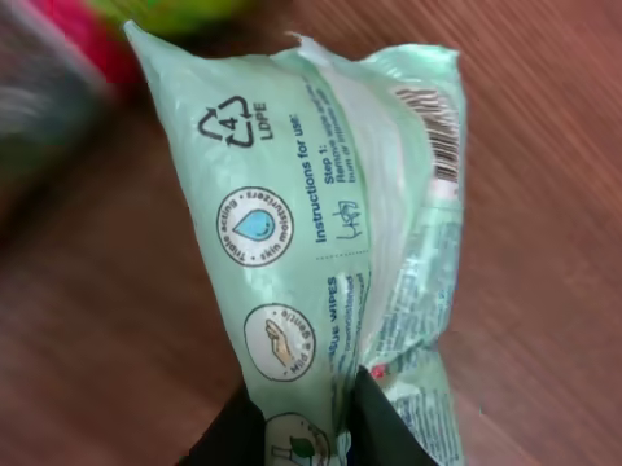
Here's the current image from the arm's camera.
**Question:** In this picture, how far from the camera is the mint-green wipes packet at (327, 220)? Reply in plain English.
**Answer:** I'd say 7.7cm.

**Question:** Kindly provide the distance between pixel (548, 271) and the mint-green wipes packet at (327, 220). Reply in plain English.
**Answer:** Somewhere around 9.9cm.

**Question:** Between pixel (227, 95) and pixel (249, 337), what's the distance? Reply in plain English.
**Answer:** It comes to 4.4cm.

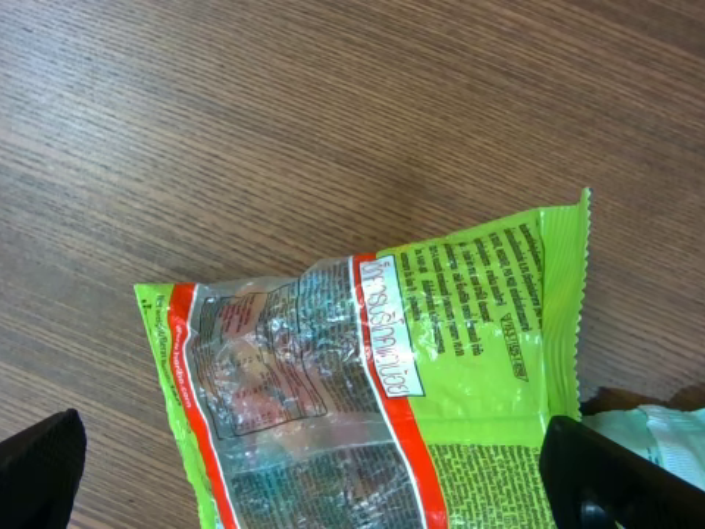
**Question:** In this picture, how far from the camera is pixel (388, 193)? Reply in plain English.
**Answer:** I'd say 20.3cm.

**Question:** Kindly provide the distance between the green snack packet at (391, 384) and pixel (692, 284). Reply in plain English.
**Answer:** Somewhere around 14.7cm.

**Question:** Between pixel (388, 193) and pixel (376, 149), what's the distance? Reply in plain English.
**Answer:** It comes to 1.9cm.

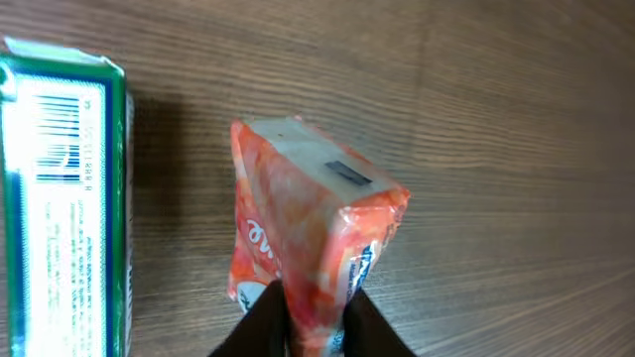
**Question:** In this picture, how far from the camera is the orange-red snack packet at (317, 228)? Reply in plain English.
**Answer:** I'd say 6.9cm.

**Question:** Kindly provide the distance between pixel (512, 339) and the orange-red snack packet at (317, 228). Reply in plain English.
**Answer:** Somewhere around 28.0cm.

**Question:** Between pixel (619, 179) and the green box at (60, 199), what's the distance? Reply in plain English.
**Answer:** It comes to 45.1cm.

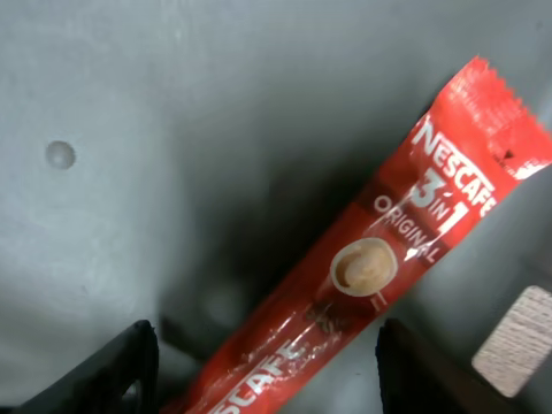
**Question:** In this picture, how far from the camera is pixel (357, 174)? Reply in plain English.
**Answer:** I'd say 10.5cm.

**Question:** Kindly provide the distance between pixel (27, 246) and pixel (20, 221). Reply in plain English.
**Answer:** Somewhere around 0.7cm.

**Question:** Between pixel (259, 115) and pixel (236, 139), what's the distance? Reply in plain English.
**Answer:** It comes to 0.9cm.

